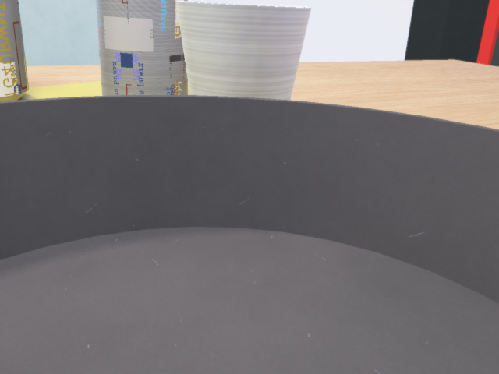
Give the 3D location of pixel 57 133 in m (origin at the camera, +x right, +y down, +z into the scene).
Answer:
(-0.063, -0.018, 0.159)

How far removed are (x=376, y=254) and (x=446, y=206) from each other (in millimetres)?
26

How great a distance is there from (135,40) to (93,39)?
14.349ft

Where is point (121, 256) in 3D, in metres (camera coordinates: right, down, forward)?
(-0.039, 0.021, 0.148)

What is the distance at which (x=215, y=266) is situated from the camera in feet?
0.476

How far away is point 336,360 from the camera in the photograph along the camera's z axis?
0.359 ft

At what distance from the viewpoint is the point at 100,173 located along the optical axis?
163 millimetres

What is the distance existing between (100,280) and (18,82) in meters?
0.272

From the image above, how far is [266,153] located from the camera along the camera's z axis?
0.173 metres

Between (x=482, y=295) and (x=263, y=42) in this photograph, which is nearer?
(x=482, y=295)

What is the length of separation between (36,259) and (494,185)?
139 mm

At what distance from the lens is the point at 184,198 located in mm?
170

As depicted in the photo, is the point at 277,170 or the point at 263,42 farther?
the point at 263,42

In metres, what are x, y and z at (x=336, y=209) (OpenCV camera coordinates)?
(0.030, 0.008, 0.166)

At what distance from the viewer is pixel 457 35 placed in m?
2.931

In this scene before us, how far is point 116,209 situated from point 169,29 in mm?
214

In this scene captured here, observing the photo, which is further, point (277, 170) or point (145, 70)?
point (145, 70)

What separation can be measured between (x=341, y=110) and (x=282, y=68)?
9.6 cm

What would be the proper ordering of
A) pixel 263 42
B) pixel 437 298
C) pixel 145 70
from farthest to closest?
pixel 145 70 > pixel 263 42 > pixel 437 298

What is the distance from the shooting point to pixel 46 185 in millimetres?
155

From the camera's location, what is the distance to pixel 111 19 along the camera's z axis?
333mm

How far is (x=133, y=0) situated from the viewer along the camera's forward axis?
1.065 ft

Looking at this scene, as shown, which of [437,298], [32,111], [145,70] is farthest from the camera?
[145,70]
